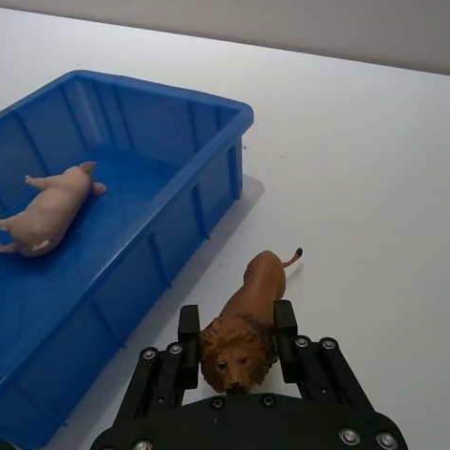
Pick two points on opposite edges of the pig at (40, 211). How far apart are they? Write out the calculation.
True size ≈ 9.3 cm
Endpoints: (0, 252), (91, 161)
Size in the image = √((91 - 0)² + (252 - 161)²) = 129 px
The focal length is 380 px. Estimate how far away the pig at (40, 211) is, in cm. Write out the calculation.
Depth = focal length × true size / size in the image = 380 × 9.3 / 129 = 27.4 cm
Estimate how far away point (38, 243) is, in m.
0.252
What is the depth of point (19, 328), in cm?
23.1
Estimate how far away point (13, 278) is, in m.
0.257
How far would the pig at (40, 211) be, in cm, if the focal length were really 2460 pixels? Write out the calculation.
Depth = focal length × true size / size in the image = 2460 × 9.3 / 129 = 177.3 cm
